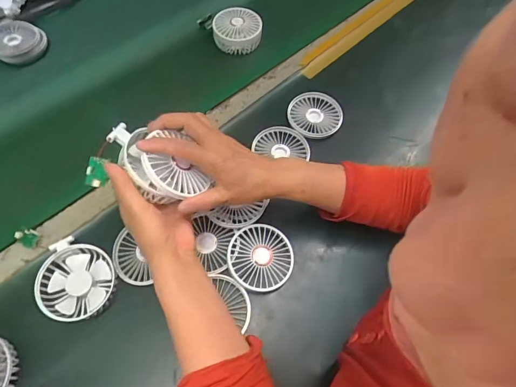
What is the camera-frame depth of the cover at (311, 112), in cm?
61.4
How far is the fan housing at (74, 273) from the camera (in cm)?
45.2
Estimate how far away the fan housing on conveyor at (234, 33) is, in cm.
68.6
